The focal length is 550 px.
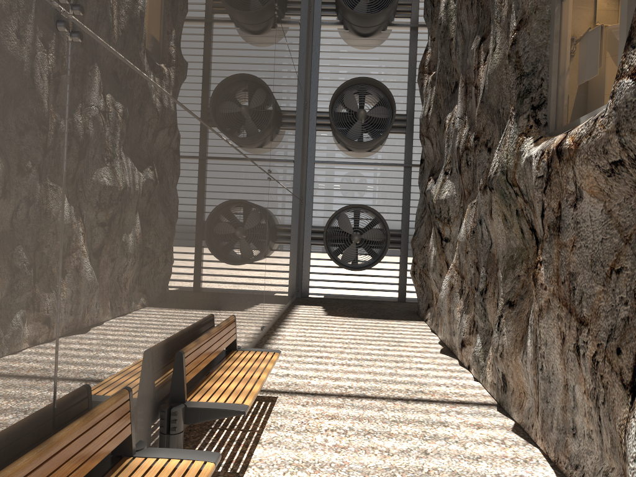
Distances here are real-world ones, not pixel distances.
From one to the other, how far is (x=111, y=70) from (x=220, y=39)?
7.90ft

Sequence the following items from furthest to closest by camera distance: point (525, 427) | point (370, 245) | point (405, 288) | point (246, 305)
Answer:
point (405, 288), point (370, 245), point (246, 305), point (525, 427)

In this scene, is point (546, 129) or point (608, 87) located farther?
point (546, 129)

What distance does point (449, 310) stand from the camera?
7936 millimetres

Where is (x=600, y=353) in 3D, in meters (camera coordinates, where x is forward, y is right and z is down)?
(3.41, 1.75, 0.71)

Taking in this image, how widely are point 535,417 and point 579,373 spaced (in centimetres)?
98

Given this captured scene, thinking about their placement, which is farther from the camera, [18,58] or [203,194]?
[203,194]

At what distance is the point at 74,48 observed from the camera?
2.42 m

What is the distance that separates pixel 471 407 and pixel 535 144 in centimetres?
262

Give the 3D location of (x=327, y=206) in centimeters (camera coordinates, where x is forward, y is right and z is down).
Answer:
(1470, 24, -85)

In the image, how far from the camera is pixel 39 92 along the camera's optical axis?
2167mm

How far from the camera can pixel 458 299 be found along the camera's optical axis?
7.73 metres

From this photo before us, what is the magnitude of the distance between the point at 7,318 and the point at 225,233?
11.8ft

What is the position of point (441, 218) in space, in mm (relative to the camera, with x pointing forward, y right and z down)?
(8791, 1978, -322)

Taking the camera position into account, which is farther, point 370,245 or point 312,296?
point 312,296

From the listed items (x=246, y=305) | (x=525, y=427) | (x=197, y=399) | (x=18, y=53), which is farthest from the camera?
(x=246, y=305)

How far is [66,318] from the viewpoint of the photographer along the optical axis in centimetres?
245

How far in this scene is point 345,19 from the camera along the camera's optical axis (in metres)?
13.9

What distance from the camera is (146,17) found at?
3.23m

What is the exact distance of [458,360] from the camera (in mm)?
7615

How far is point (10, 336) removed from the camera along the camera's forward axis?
205 cm

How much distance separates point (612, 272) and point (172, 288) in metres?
2.92

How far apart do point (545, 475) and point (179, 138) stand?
356cm
